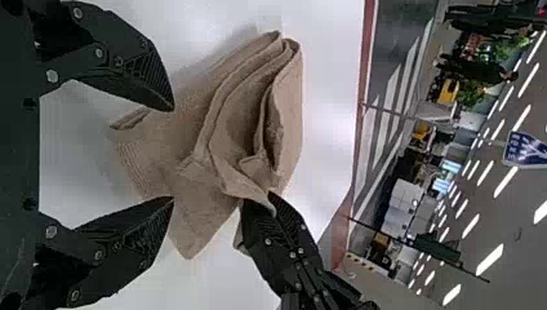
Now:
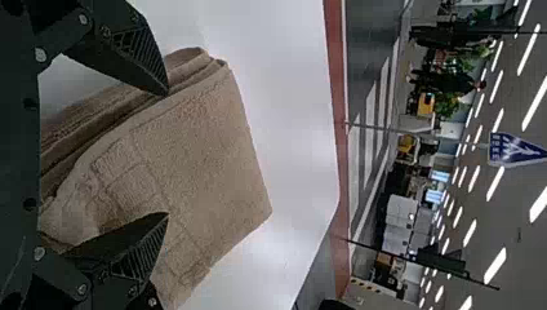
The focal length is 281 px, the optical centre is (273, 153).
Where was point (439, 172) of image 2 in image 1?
[450, 162]
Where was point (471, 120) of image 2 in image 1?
[494, 113]
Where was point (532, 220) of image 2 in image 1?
[535, 221]
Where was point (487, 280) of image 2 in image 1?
[478, 272]
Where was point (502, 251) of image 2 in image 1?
[499, 247]
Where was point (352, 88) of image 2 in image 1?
[375, 69]
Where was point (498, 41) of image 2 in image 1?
[540, 32]
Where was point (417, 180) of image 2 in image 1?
[427, 168]
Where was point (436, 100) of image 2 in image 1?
[461, 88]
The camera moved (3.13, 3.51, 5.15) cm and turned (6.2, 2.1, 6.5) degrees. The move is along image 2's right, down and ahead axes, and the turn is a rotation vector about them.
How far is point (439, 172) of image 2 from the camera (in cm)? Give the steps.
Match in image 1: (450, 162)
Lens distortion: small
Corrected for the turn = (450, 162) rotated by (-6.2, -2.1, -6.5) degrees = (438, 173)
Parallax in x = 438 − 439 = -1 px, too small to triangulate
Depth by eye ≈ 765.6 cm
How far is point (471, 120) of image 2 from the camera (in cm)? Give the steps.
Match in image 1: (494, 113)
Lens distortion: small
Corrected for the turn = (494, 113) rotated by (-6.2, -2.1, -6.5) degrees = (471, 121)
Parallax in y = 121 − 120 = 1 px, too small to triangulate
Depth by eye ≈ 754.3 cm
